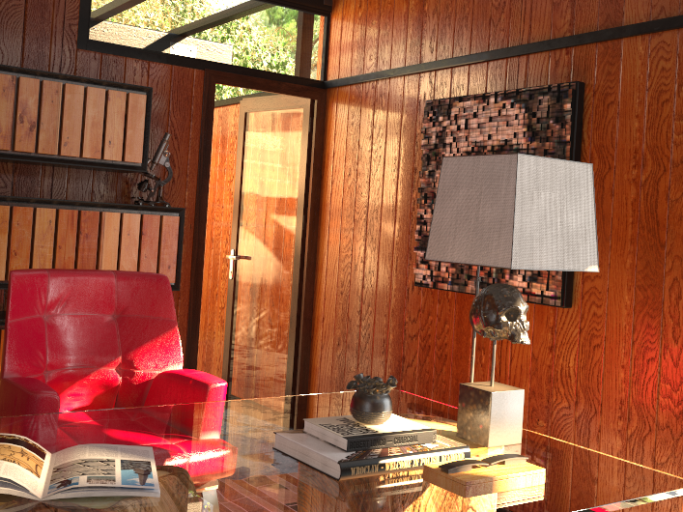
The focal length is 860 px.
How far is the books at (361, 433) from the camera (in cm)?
202.3
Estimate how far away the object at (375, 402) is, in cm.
204.2
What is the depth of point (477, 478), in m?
1.828
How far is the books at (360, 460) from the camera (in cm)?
200.6
